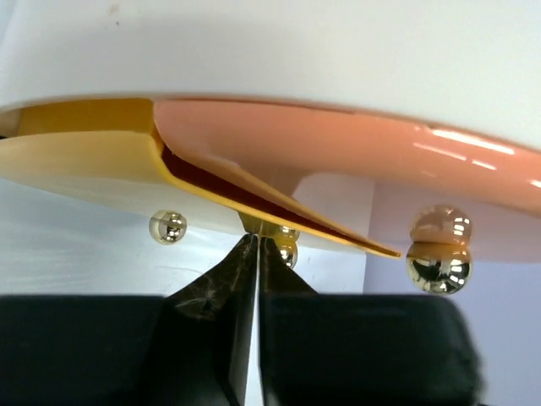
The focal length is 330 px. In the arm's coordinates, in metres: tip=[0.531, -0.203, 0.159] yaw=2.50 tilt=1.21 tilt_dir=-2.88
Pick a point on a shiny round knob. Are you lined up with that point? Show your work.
Shiny round knob: pixel (167, 226)
Where the gripper would land if lowered straight down: (89, 223)
Offset right in the image ≈ 0.014 m
Offset up in the image ≈ 0.002 m
Image right, in the arm's axes = (cos(yaw), sin(yaw)) = (cos(2.50), sin(2.50)) = (-0.801, 0.598)
Image up, in the arm's axes = (-sin(yaw), cos(yaw)) = (-0.598, -0.801)
Move = offset right * image right + offset up * image up = 0.014 * (-0.801, 0.598) + 0.002 * (-0.598, -0.801) = (-0.012, 0.007) m
Goal = tip + move = (0.531, -0.203) + (-0.012, 0.007) = (0.519, -0.196) m
Length of the move = sqrt((-0.012)^2 + 0.007^2) = 0.014 m
Lined up (within 0.02 m)? 0.014 < 0.02, so yes
